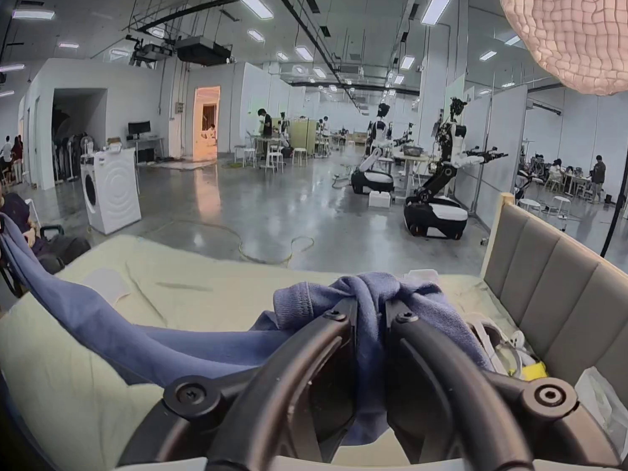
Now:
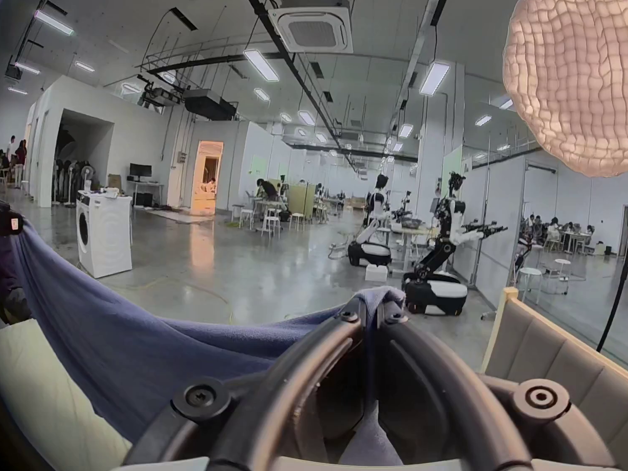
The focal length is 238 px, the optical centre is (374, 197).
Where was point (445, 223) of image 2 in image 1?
[446, 148]
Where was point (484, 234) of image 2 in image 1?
[485, 159]
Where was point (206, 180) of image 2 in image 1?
[205, 127]
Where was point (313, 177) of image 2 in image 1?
[313, 114]
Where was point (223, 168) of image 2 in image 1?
[222, 112]
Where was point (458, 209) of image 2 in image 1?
[459, 132]
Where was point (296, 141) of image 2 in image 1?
[294, 78]
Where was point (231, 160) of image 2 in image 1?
[229, 104]
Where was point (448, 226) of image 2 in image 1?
[449, 150]
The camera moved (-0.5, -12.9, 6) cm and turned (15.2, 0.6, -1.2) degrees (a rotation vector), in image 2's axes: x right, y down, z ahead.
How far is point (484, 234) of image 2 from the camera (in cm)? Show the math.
Match in image 1: (485, 159)
Lens distortion: too large to triangulate
Depth by eye ≈ 218.5 cm
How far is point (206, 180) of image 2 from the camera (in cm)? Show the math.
Match in image 1: (205, 127)
Lens distortion: too large to triangulate
Depth by eye ≈ 616.0 cm
